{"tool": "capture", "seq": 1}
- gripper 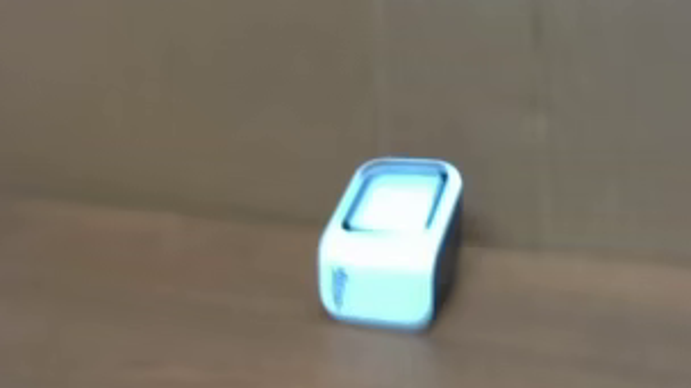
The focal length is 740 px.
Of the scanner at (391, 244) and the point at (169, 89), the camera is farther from the point at (169, 89).
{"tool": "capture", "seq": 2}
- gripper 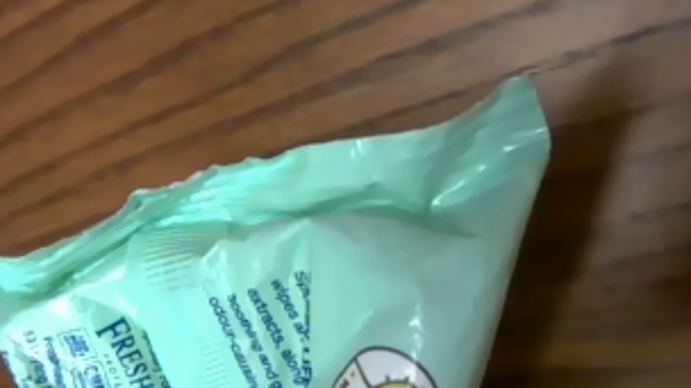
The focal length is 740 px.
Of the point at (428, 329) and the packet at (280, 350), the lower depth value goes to the point at (428, 329).
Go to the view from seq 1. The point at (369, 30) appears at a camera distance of 65.9 centimeters.
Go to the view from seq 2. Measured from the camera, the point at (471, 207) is 8.8 centimeters away.
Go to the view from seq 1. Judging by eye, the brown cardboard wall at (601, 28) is 56.8 centimeters from the camera.
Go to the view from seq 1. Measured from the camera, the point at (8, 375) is 53.6 centimeters away.
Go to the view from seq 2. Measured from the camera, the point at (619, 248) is 11.9 centimeters away.
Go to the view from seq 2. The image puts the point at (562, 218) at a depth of 12.3 centimeters.
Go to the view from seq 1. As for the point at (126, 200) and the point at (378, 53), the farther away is the point at (126, 200).
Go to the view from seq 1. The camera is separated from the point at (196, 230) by 77.3 centimeters.
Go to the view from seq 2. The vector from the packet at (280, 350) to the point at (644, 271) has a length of 6.1 centimeters.
